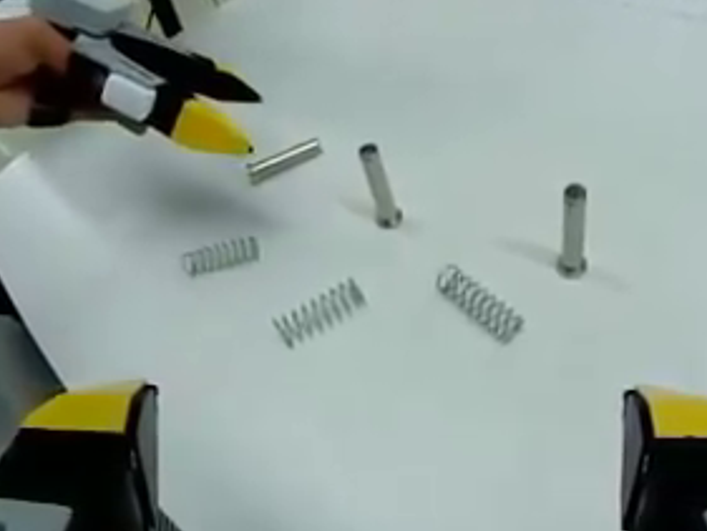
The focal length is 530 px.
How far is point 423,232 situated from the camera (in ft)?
1.05

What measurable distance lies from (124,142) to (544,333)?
17.37 inches

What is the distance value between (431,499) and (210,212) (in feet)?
0.86

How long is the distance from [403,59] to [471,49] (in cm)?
6.4

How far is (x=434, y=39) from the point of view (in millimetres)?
474

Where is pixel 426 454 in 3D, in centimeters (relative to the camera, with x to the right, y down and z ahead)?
(3.2, 8.8, 23.4)

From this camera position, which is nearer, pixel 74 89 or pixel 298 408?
pixel 298 408

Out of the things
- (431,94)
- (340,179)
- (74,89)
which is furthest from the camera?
(431,94)

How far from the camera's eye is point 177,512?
0.792 ft

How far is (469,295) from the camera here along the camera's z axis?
276 millimetres

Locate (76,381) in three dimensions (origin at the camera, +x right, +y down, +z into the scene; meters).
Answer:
(-0.180, 0.083, 0.312)

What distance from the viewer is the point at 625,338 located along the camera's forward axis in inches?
9.38

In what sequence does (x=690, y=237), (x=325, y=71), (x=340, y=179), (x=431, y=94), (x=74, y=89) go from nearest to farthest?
(x=690, y=237) < (x=74, y=89) < (x=340, y=179) < (x=431, y=94) < (x=325, y=71)

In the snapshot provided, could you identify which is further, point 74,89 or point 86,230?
point 86,230

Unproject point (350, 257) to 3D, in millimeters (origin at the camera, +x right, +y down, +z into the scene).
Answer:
(-1, -4, 324)

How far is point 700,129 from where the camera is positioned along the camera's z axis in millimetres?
306

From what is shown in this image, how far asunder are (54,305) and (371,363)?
0.841 ft

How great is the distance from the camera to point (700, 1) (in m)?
0.41

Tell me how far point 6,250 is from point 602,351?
494 mm

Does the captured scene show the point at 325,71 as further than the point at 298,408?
Yes

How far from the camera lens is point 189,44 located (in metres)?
0.64

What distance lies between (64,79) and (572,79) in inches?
14.75

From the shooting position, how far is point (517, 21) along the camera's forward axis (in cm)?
46.1
